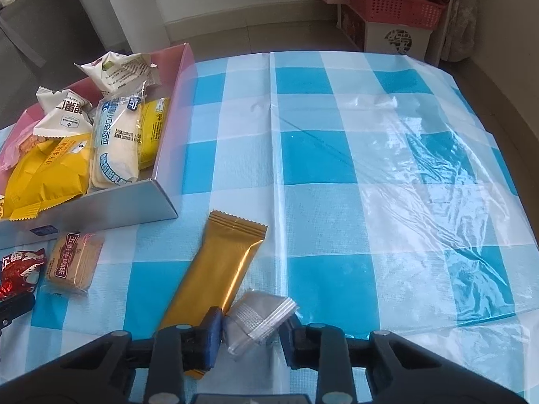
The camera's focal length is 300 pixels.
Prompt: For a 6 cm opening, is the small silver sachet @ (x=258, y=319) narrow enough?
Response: Yes.

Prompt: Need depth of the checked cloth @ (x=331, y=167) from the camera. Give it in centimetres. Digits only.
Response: 21.3

